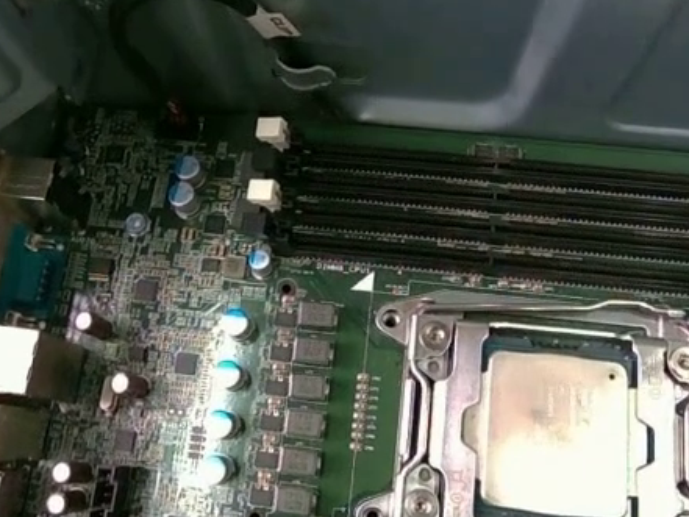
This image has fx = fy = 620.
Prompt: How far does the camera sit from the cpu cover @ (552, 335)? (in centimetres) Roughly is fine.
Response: Roughly 18 centimetres.

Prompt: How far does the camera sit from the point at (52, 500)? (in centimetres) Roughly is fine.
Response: Roughly 16 centimetres.

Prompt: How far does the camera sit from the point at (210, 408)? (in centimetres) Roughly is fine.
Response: Roughly 18 centimetres.

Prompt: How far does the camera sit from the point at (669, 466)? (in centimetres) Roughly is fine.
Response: Roughly 16 centimetres.

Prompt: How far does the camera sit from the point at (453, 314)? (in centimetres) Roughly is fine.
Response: Roughly 18 centimetres.

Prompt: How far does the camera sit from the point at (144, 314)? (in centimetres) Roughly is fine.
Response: Roughly 19 centimetres.

